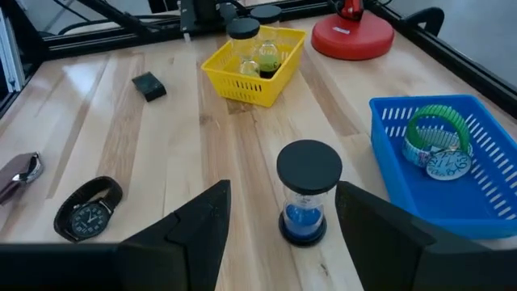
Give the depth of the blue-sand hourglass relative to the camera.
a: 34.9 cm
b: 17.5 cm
b: 17.5 cm
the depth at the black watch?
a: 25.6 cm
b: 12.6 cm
a: 25.6 cm
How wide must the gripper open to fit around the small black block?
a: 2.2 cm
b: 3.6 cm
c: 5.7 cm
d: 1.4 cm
b: 3.6 cm
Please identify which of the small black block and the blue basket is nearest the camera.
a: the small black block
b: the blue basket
b: the blue basket
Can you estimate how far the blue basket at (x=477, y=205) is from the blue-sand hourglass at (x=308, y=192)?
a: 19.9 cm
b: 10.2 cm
a: 19.9 cm
